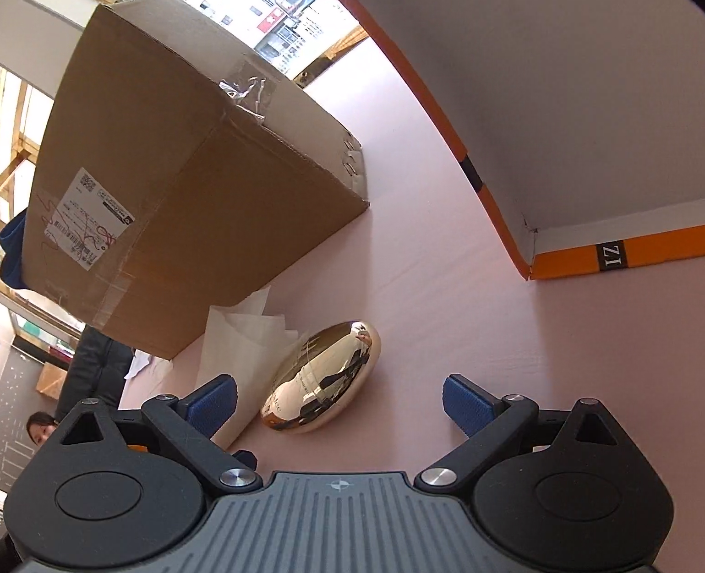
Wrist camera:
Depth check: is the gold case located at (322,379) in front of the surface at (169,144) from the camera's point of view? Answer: yes
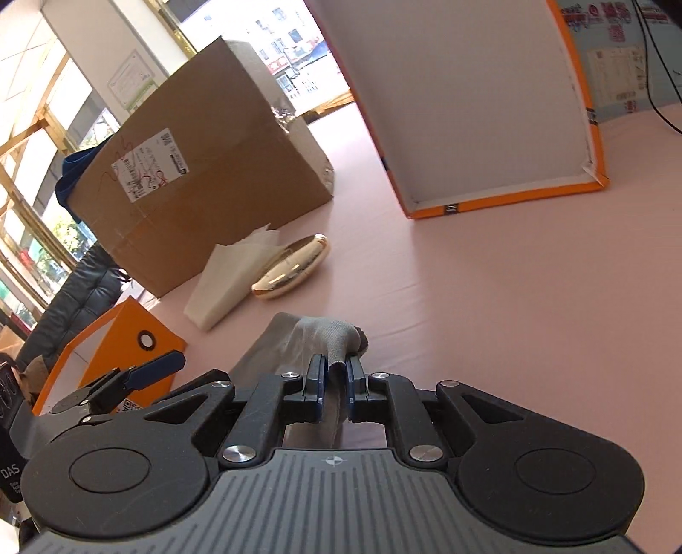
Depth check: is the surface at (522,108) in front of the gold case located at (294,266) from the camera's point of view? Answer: yes
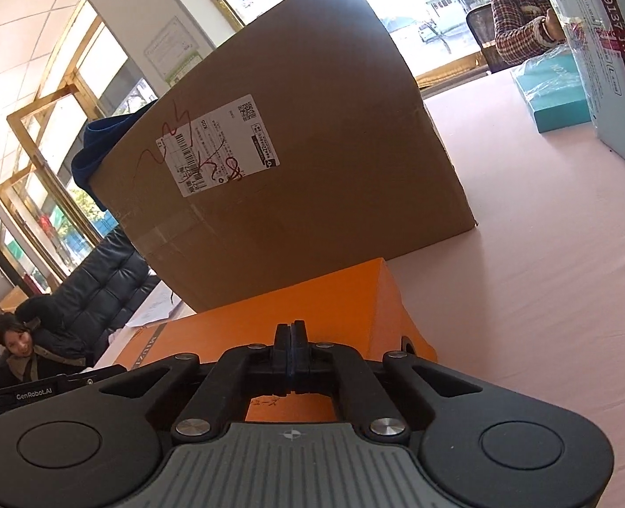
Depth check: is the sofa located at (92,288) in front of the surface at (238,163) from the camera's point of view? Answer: no
